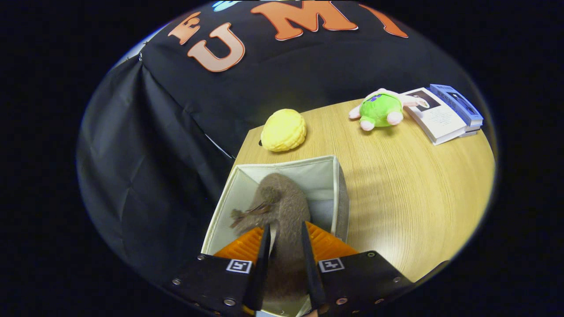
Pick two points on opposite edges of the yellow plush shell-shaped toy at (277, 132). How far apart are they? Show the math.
Real span ≈ 16.3 cm
Endpoints: (259, 138), (306, 123)
Span in the image = √((306 − 259)² + (138 − 123)²) = 49 px
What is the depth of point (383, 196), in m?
0.264
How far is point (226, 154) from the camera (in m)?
1.037
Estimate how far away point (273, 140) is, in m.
0.436
